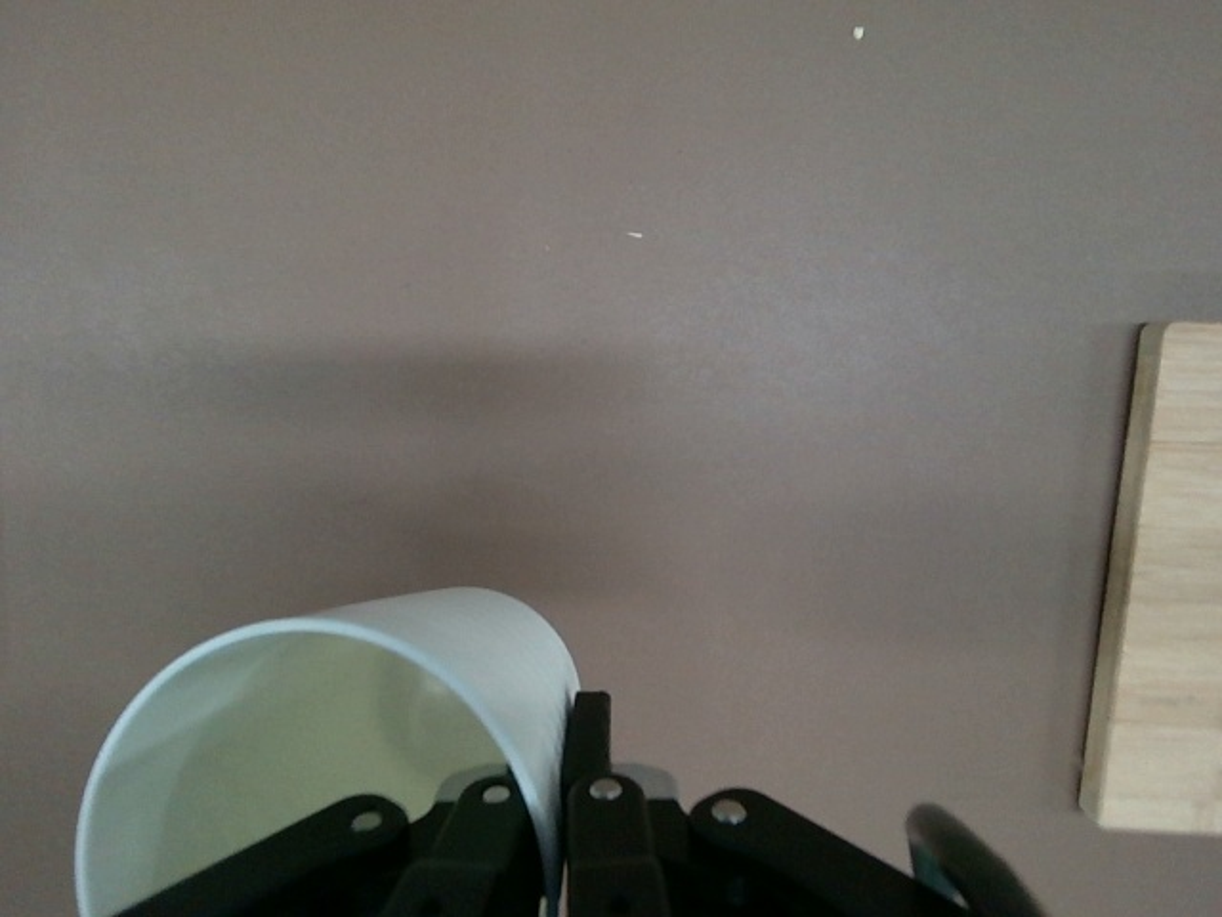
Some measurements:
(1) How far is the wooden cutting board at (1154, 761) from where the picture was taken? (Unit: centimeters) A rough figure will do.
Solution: 34
